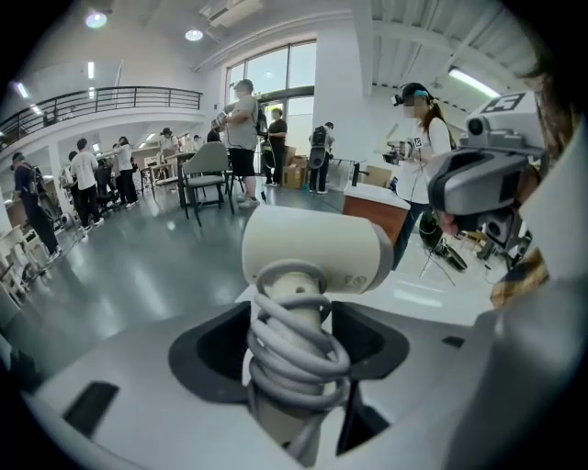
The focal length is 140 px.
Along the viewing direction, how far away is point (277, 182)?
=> 2.97 meters
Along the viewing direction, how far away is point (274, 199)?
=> 1.99 meters
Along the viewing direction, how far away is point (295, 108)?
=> 2.61 meters
